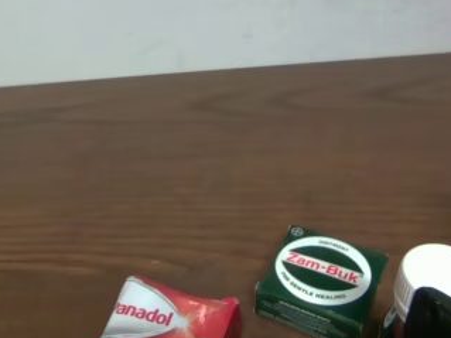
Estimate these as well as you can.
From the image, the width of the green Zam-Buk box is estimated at 0.059 meters.
